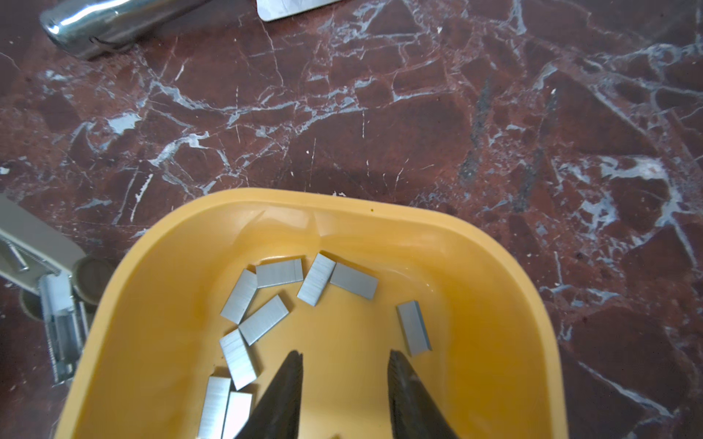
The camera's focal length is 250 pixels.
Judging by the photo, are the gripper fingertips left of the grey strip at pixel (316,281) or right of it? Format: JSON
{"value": "right"}
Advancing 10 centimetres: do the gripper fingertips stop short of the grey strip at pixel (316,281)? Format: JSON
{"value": false}
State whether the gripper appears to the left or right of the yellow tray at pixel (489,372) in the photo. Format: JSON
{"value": "left"}
